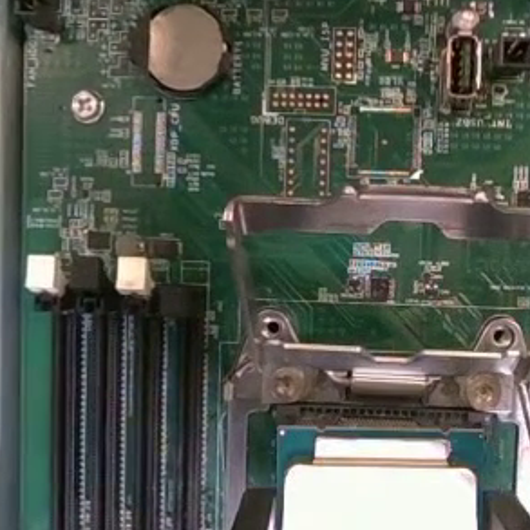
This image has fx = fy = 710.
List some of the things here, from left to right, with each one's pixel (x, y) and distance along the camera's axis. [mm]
- silver screw: [87, 107], 174 mm
- silver screw: [290, 384], 171 mm
- silver screw: [463, 20], 158 mm
- silver screw: [482, 391], 169 mm

